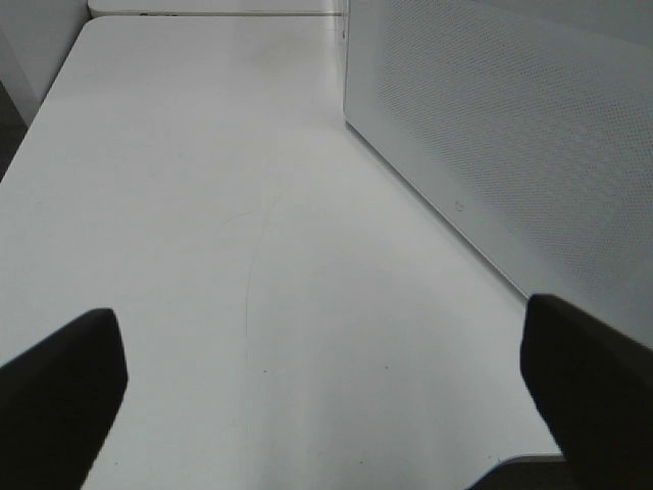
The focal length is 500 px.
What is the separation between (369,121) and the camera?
0.528 meters

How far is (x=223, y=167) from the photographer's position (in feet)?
1.741

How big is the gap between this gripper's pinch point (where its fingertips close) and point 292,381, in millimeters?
274

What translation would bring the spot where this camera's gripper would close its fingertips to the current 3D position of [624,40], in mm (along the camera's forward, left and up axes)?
(139, -154, 125)

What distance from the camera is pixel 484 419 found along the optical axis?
1.189ft

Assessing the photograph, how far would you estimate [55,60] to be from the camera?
26.46 inches

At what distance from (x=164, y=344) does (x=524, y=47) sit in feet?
1.097

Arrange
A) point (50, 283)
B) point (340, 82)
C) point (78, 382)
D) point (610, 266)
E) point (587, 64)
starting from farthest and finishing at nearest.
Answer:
point (340, 82), point (50, 283), point (610, 266), point (587, 64), point (78, 382)

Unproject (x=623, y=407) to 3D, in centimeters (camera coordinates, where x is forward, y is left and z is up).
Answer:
(8.6, -5.1, -3.1)

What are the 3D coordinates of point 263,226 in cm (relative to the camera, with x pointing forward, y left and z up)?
(47.9, 5.8, -0.3)

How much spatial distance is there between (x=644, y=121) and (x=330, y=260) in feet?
0.858

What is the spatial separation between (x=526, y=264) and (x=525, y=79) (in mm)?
147

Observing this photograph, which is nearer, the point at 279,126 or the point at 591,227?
the point at 591,227

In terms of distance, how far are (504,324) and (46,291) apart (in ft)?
1.257

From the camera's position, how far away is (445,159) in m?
0.437

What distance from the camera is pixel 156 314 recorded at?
0.416m

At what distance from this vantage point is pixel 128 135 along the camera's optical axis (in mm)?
565

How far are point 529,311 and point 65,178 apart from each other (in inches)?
20.25

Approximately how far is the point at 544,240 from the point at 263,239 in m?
0.238

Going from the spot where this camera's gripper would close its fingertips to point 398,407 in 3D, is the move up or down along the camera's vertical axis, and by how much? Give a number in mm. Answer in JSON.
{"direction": "down", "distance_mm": 102}

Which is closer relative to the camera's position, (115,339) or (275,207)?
(115,339)

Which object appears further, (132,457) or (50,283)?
(50,283)

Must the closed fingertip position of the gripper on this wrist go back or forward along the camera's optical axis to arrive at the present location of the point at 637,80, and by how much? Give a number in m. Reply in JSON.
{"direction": "forward", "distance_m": 0.142}

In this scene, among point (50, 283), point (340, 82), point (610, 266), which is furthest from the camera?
point (340, 82)

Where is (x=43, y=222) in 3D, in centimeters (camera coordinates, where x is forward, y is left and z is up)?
(48.2, 26.7, 0.1)

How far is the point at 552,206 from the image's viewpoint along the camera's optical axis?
347 mm

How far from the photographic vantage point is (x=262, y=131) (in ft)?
1.865
